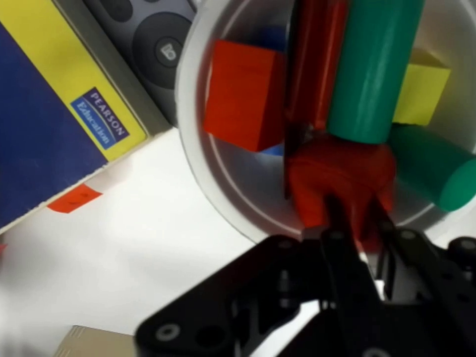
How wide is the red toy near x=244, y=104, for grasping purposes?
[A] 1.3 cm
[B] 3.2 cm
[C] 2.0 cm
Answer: B
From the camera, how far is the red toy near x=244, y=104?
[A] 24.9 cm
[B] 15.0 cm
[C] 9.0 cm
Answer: B
